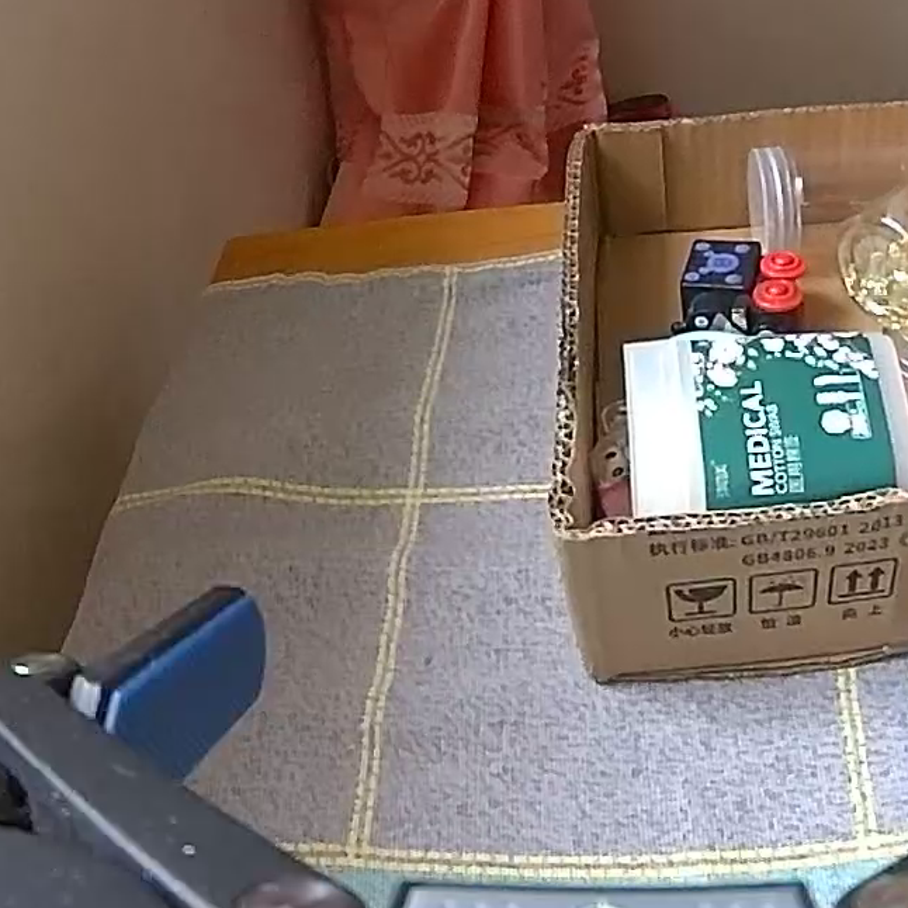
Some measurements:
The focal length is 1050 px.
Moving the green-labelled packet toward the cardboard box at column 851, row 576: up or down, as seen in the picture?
down
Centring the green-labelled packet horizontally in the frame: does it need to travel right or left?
left
